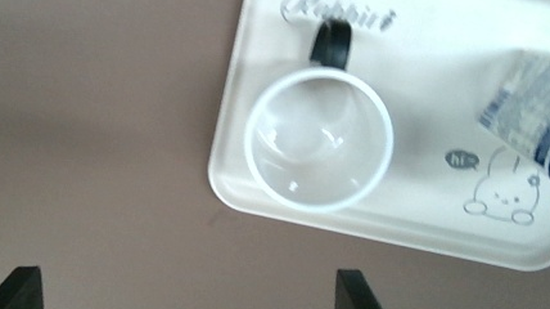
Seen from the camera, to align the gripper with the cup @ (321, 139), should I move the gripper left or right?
right
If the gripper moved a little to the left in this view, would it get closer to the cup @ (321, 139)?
no
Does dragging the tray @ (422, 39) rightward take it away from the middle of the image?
yes
